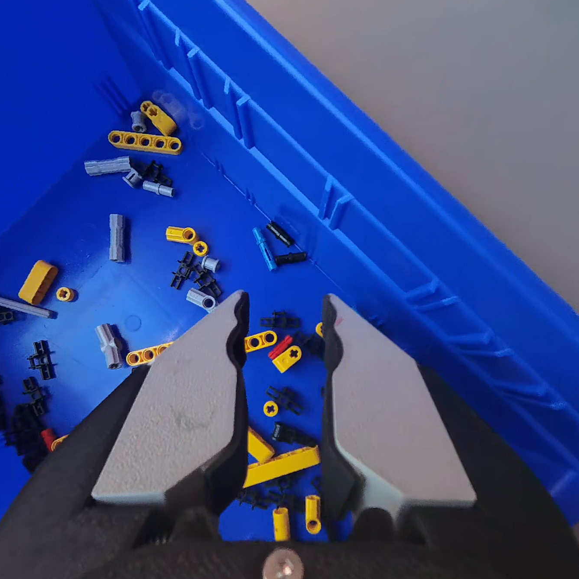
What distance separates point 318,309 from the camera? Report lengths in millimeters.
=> 185 mm
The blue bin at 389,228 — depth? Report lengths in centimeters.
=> 11.2 cm
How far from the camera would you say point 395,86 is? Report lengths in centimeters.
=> 20.7 cm
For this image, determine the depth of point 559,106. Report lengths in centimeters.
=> 20.3 cm
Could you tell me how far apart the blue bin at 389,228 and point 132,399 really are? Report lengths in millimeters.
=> 88 mm
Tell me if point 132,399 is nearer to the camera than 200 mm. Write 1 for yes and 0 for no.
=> 1
